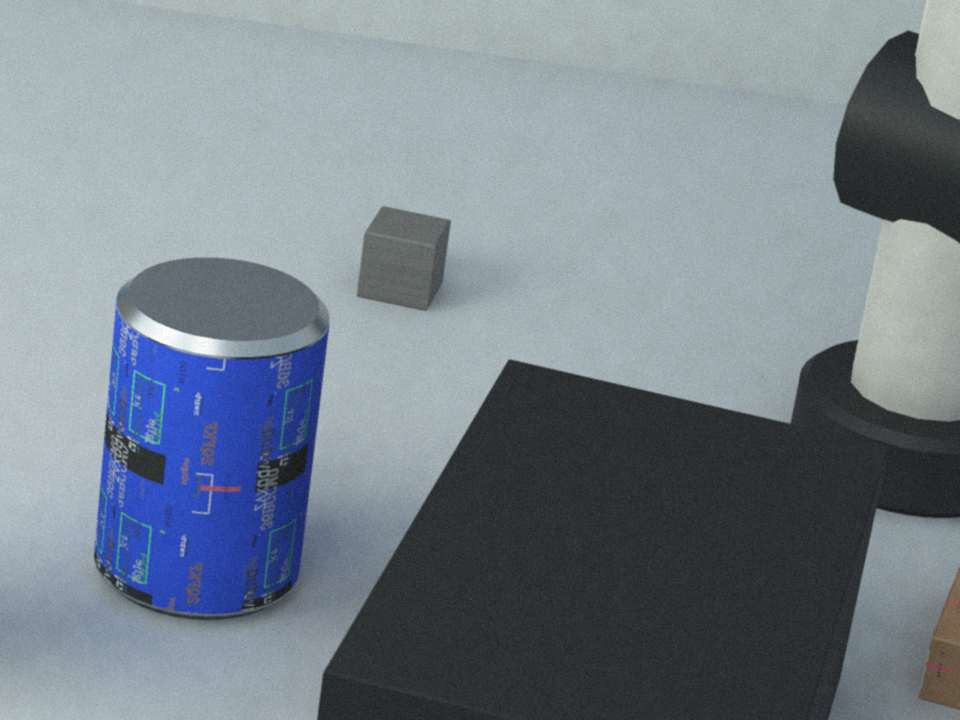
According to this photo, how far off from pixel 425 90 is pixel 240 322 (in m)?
0.538

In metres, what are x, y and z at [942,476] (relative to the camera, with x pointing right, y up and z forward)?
(0.182, -0.046, 1.216)

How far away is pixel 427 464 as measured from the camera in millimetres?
1213

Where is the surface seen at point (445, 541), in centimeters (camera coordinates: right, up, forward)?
(-1.1, -5.7, 96.7)

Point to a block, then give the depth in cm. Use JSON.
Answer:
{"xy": [403, 258], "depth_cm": 133.0}

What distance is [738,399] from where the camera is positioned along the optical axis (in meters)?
1.301

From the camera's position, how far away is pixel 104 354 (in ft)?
4.141

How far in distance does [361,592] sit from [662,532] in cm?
16.7

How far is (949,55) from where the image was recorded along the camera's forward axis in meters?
1.168

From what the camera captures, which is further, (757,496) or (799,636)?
(757,496)

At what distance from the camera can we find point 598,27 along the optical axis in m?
1.624

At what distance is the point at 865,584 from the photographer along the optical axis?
117.3 centimetres

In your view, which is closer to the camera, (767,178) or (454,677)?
(454,677)

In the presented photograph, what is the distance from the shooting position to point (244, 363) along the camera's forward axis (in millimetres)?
1040

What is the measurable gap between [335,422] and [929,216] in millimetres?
248

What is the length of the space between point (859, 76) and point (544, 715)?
80.6 cm

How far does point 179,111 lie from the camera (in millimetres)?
1506
